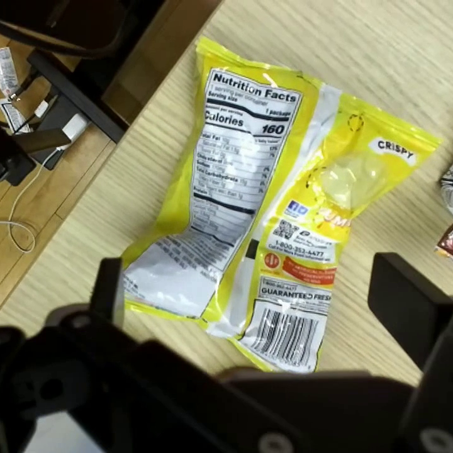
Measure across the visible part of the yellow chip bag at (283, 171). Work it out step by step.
Physical span ≈ 14.2 cm
Edge pixels: (211, 333), (323, 83)
Span in pixels = √((323 - 211)² + (333 - 83)²) = 274 px
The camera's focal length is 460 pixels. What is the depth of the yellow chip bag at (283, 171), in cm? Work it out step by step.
Depth = focal length · physical span / span in pixels = 460 · 14.2 / 274 = 23.8 cm
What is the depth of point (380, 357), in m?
0.292
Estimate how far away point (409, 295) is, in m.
0.136
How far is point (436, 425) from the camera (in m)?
0.072
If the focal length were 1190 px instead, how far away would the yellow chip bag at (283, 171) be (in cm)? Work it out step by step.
Depth = focal length · physical span / span in pixels = 1190 · 14.2 / 274 = 61.7 cm
